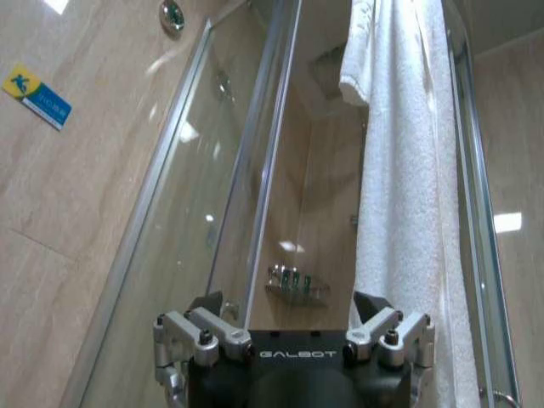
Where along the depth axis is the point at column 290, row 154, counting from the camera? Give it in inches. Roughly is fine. Roughly 62 in from the viewpoint.
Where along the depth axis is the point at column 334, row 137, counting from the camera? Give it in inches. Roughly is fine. Roughly 65 in from the viewpoint.
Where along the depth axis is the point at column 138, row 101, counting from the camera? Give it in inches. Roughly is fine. Roughly 34 in from the viewpoint.
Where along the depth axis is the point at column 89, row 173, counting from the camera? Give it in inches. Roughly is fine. Roughly 29 in from the viewpoint.
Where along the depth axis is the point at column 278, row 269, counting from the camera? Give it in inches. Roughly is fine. Roughly 53 in from the viewpoint.
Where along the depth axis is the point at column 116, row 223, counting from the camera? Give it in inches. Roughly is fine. Roughly 30 in from the viewpoint.
